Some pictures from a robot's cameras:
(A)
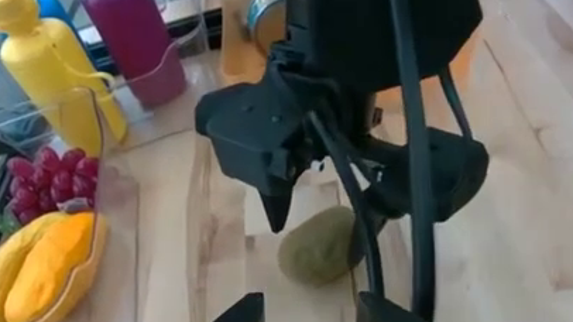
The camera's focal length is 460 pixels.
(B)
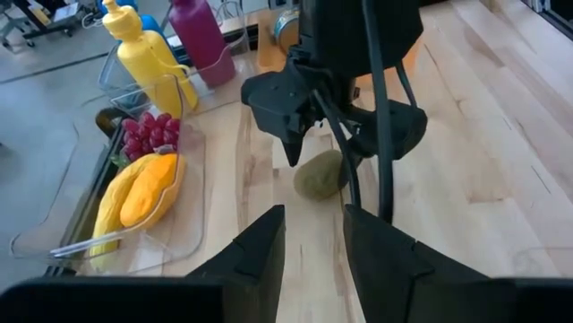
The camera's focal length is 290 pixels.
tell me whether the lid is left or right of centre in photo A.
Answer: left
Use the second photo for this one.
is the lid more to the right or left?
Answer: left
